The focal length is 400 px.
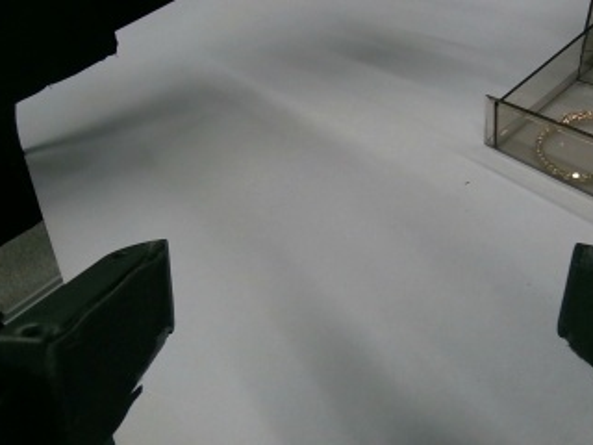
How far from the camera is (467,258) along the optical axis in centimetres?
16.4

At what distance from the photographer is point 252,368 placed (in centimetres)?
16.7

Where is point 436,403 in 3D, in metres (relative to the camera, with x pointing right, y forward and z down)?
(0.048, 0.135, 0.062)

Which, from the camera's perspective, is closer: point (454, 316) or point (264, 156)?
point (454, 316)

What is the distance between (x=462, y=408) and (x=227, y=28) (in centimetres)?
40.1

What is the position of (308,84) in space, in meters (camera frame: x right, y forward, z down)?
(0.009, 0.293, -0.100)

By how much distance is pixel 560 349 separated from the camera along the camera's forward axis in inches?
5.17

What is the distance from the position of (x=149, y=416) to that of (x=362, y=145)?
0.17 m

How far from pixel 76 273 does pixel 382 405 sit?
0.615ft

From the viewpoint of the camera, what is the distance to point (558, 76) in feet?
0.68

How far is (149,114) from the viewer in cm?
34.4

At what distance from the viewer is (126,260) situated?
77 mm

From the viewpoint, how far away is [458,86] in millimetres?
237

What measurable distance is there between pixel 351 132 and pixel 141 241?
0.456ft

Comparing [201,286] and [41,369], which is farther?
[201,286]

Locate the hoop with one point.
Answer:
(592, 145)

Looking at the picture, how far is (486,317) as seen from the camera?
14.6 cm

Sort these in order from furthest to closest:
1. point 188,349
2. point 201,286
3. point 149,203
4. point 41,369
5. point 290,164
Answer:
point 149,203 → point 290,164 → point 201,286 → point 188,349 → point 41,369
